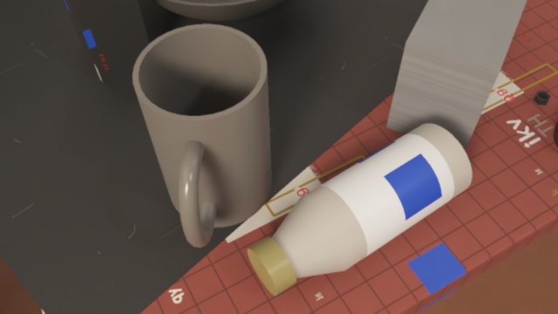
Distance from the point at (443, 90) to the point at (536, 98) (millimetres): 106
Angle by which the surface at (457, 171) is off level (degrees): 50
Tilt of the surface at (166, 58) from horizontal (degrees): 90
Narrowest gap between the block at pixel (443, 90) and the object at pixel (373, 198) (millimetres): 16
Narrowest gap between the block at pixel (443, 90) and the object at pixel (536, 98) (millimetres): 32
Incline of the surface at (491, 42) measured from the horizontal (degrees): 0
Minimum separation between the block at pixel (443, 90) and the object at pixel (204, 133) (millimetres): 91
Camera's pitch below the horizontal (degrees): 54
